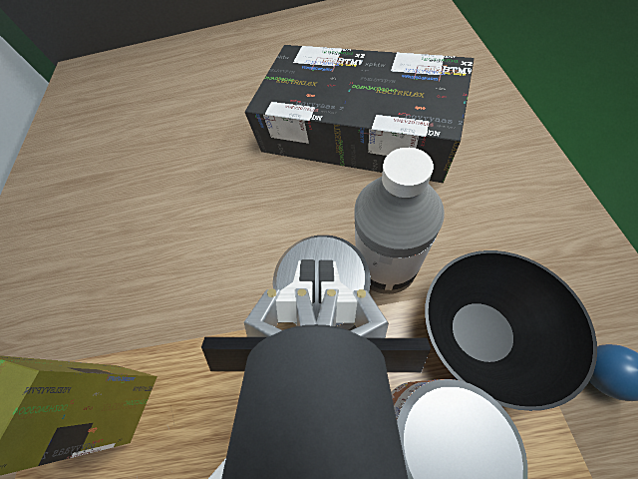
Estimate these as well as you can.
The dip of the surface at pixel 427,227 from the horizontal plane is 58°.
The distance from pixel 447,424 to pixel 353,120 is 29.9 centimetres.
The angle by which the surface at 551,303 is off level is 60°.
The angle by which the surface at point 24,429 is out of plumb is 0°.
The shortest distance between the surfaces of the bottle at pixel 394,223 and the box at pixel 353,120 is 9.2 centimetres.
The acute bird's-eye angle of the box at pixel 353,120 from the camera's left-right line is 18°.
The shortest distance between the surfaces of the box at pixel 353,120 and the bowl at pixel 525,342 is 11.8 centimetres.
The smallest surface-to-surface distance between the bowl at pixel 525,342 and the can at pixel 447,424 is 0.8 centimetres.
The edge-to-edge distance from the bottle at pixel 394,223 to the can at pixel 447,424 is 8.5 centimetres.
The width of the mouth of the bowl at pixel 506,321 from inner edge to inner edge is 12.1 centimetres.
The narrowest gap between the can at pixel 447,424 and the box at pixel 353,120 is 23.4 centimetres.
